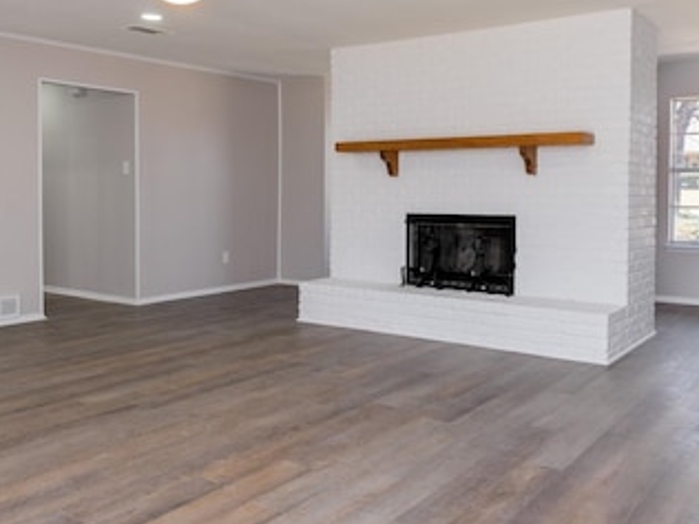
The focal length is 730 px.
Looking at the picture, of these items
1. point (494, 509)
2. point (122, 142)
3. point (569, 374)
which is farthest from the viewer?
point (122, 142)

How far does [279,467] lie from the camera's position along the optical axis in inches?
125

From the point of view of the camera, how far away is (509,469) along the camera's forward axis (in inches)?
125

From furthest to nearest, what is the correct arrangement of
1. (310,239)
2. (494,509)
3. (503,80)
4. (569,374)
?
(310,239)
(503,80)
(569,374)
(494,509)

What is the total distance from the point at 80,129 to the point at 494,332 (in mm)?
5001

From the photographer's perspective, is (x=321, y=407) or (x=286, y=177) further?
(x=286, y=177)

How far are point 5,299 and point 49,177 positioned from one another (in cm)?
231

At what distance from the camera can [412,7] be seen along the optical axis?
196 inches

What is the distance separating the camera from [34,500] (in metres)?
2.84

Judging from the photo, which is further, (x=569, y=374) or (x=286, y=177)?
(x=286, y=177)

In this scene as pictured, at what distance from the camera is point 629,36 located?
504 cm

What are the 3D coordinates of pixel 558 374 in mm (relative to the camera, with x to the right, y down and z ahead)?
(1328, 705, 4692)

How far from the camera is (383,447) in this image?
3.41 meters

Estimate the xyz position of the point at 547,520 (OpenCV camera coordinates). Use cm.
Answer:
(72, 93, 271)

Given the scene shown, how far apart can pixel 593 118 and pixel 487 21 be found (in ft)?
3.55

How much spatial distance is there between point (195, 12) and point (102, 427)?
10.2ft

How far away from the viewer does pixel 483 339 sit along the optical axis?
5467 millimetres

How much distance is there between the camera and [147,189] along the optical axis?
7384mm

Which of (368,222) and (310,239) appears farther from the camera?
(310,239)

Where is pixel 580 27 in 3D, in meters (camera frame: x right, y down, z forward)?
(1.71, -1.74, 5.25)

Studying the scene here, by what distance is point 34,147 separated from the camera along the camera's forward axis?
20.9 ft

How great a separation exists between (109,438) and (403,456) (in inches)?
55.0

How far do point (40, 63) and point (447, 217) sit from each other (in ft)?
12.6
